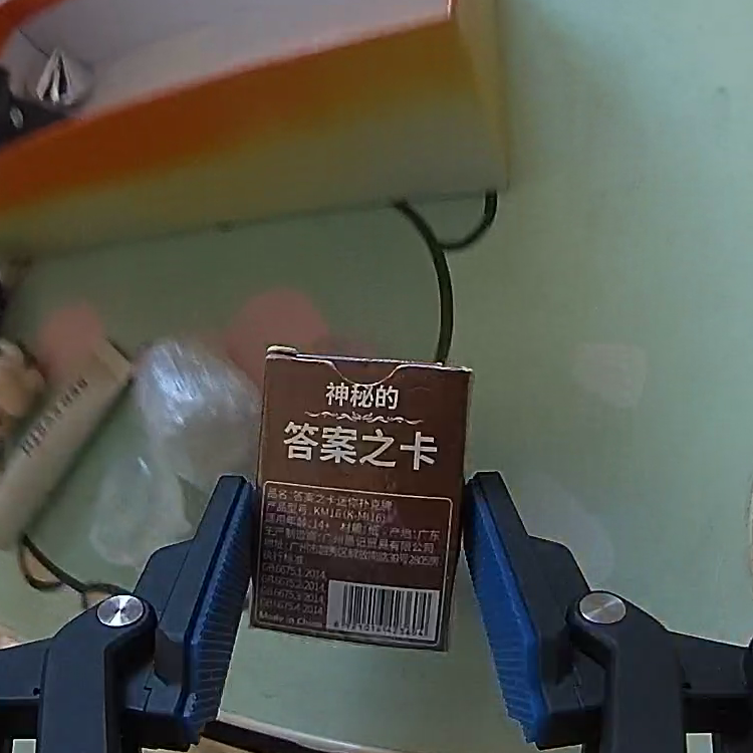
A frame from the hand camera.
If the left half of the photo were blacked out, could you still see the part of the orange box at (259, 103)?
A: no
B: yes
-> A
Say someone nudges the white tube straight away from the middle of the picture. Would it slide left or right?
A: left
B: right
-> A
